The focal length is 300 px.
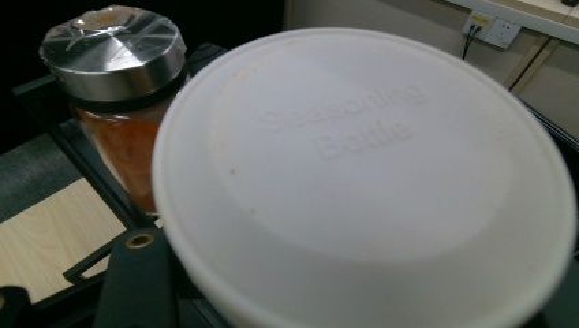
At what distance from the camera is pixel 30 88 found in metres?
0.21

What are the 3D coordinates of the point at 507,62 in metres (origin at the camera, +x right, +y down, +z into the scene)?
(0.878, -0.408, 1.184)

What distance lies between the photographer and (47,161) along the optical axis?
1290mm

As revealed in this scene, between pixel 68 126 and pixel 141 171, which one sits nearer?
pixel 141 171

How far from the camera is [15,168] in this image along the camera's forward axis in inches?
49.43

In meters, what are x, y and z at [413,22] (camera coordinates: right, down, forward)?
(0.537, -0.611, 1.277)

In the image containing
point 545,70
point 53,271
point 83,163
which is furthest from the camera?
point 545,70

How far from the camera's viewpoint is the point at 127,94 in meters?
0.13

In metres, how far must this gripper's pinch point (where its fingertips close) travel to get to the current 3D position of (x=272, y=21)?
1.56

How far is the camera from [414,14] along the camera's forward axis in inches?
49.34

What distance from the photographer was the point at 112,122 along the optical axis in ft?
0.44

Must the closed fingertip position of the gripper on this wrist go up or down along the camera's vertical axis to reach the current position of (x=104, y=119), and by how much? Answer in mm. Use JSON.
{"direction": "up", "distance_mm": 26}

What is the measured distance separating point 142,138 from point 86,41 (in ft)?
0.15

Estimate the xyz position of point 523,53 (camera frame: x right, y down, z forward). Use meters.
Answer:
(0.907, -0.424, 1.138)

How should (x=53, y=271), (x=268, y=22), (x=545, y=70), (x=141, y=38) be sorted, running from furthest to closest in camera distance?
(x=268, y=22), (x=545, y=70), (x=53, y=271), (x=141, y=38)

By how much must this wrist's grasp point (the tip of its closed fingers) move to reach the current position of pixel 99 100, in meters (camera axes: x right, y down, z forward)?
(-0.090, -0.033, 0.013)

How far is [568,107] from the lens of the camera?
46.19 inches

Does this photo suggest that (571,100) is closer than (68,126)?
No

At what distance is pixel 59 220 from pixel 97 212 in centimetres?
6.0

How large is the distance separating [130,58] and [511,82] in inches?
59.46

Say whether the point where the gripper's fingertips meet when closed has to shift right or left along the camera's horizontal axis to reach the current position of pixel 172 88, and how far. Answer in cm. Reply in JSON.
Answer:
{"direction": "left", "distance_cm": 6.1}

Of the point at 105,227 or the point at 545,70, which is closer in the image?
the point at 105,227

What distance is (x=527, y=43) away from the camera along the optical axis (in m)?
1.11

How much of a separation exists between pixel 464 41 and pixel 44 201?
146.5cm

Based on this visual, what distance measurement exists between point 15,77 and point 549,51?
1873mm

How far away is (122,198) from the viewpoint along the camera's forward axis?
19.3 centimetres

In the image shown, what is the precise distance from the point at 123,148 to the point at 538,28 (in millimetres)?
1390
